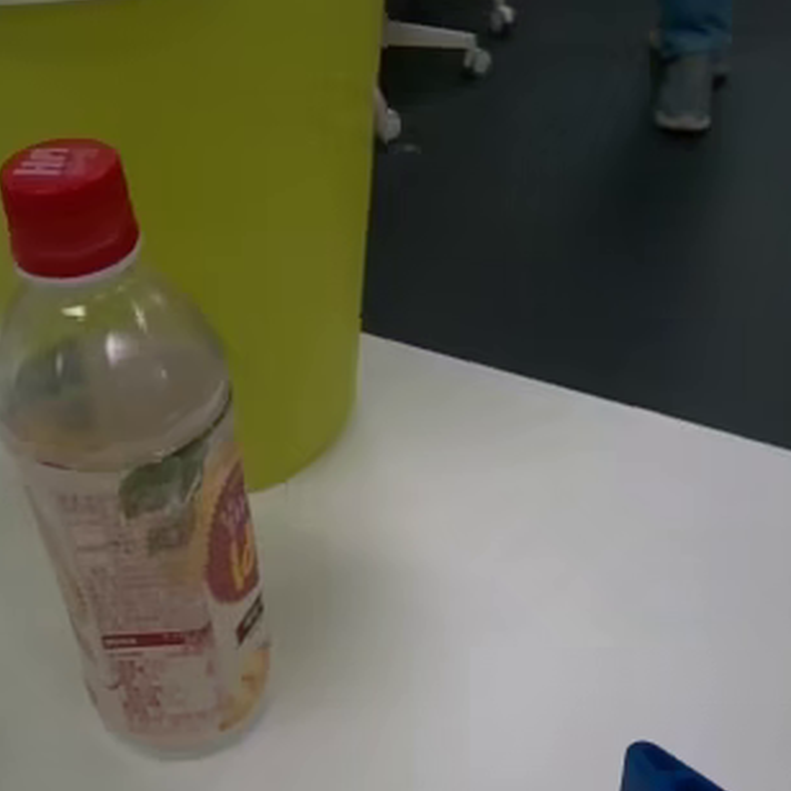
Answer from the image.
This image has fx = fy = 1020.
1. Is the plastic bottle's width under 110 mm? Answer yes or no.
Yes
